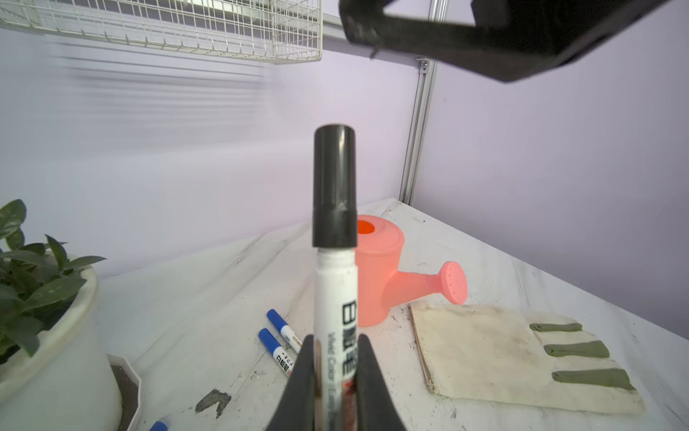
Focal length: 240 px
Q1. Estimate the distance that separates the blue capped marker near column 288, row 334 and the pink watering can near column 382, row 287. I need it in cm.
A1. 13.1 centimetres

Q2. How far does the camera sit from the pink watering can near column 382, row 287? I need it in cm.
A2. 31.4 centimetres

